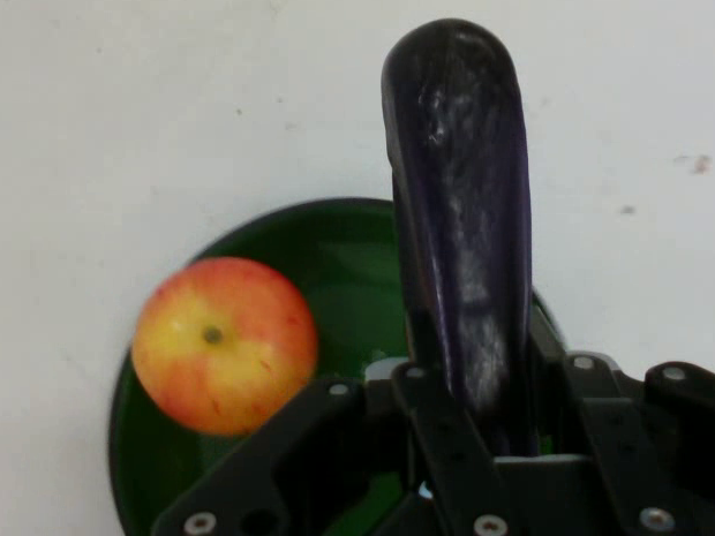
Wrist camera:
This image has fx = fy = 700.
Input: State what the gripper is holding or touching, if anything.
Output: The gripper is holding a dark purple eggplant.
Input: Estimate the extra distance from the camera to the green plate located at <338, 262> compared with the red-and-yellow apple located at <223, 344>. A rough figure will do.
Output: 6 cm
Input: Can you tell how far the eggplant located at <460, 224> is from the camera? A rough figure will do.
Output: 17 cm
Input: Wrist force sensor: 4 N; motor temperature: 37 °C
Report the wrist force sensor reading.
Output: The wrist force sensor reads 4 N.
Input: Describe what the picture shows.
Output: A black gripper holds a dark purple eggplant over a green plate with a red-and-yellow apple on it, all on a whitish surface.
